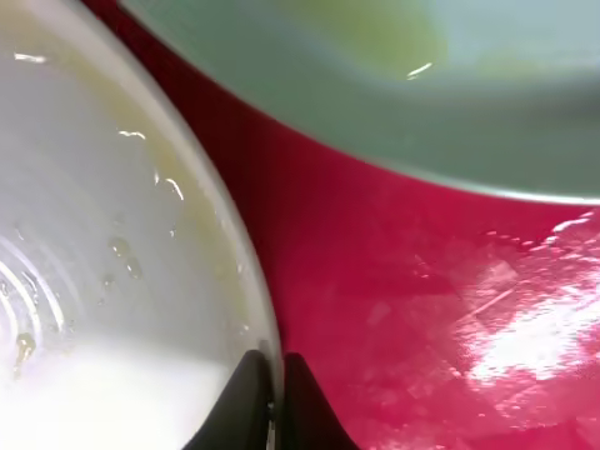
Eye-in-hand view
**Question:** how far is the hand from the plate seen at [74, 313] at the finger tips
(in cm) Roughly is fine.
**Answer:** I'd put it at 5 cm.

